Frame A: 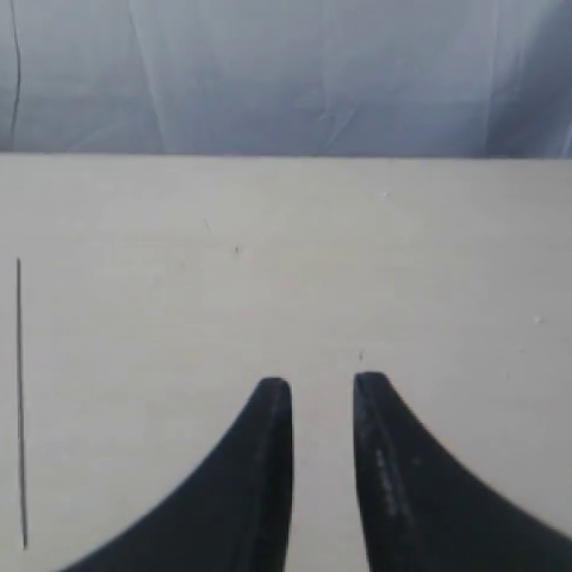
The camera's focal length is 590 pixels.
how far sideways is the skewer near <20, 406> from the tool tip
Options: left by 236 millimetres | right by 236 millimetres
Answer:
left by 236 millimetres
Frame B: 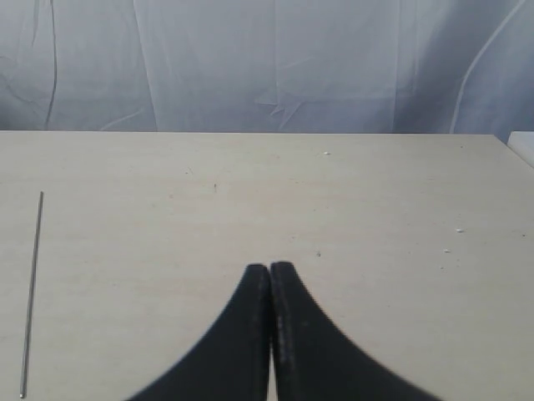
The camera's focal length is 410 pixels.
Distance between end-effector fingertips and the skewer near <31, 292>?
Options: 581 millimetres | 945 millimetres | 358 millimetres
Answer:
358 millimetres
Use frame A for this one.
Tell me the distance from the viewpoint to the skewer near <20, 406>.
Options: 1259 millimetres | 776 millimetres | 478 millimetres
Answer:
478 millimetres
